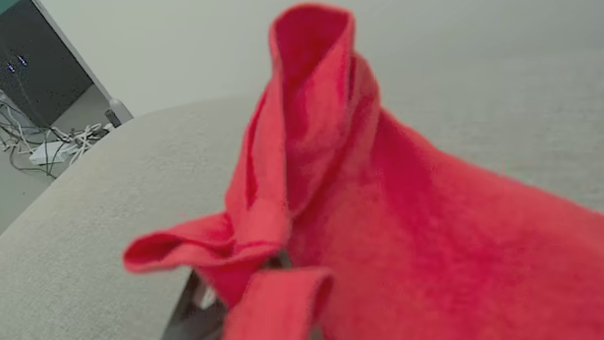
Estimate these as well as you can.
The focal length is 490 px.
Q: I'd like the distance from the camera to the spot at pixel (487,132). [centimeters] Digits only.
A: 28.5
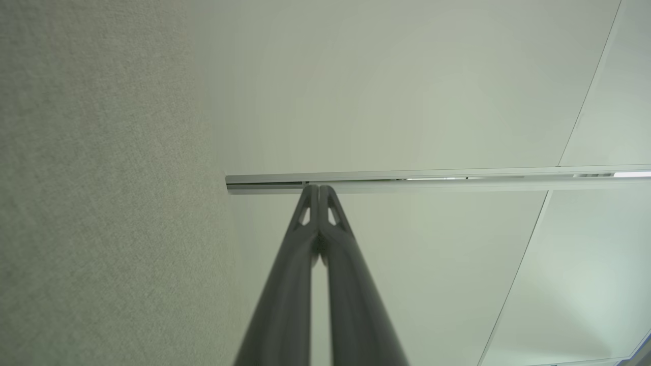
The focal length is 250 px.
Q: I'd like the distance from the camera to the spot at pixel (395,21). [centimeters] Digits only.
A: 58.6
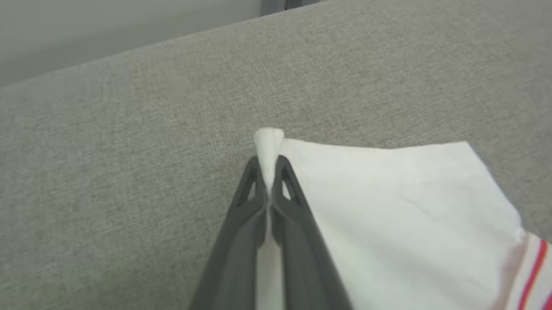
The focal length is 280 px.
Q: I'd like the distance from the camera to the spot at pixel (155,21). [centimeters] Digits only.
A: 43.6
